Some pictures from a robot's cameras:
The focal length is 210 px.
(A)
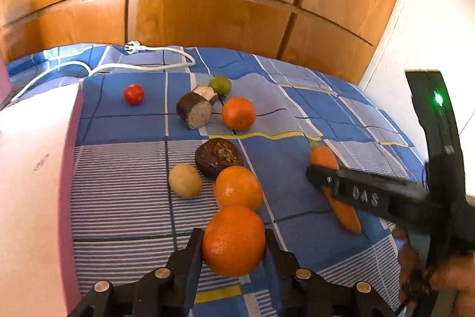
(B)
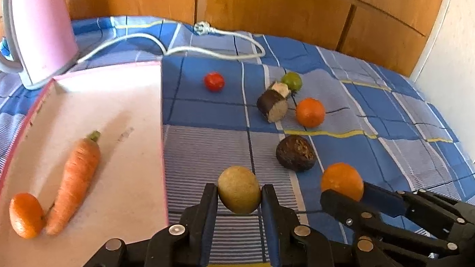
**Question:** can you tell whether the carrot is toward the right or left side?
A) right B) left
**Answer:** B) left

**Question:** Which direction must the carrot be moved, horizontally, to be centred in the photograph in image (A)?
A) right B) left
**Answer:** B) left

